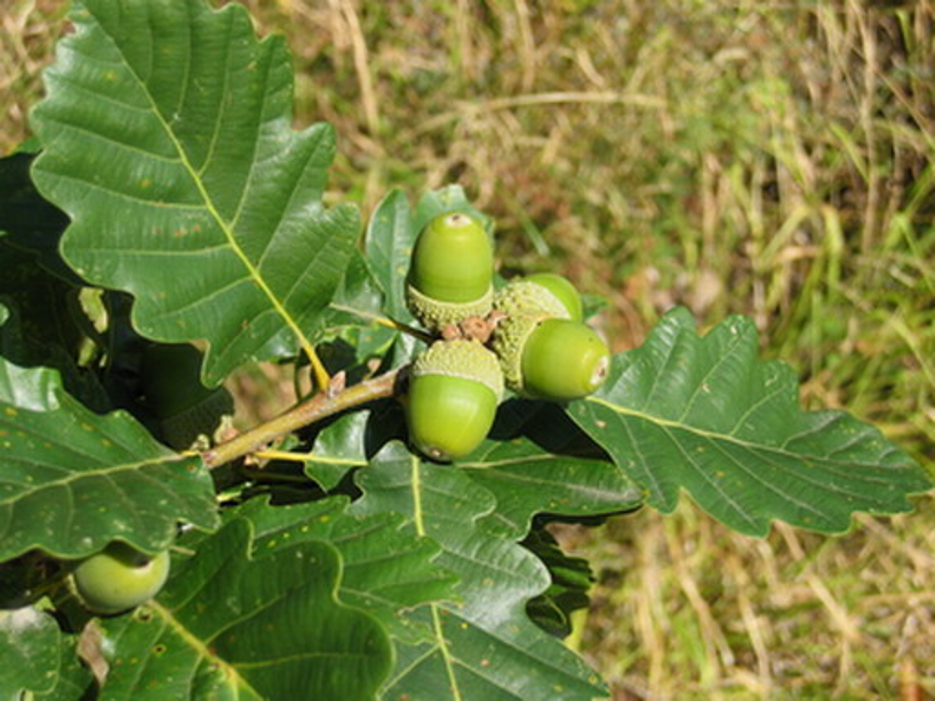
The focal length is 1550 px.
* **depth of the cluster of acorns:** 31.0 cm
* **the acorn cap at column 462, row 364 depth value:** 29.5 cm
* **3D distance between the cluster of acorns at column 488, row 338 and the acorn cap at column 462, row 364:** 1.7 cm
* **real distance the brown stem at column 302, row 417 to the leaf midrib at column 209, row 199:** 4.6 cm
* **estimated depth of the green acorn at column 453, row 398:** 29.0 cm
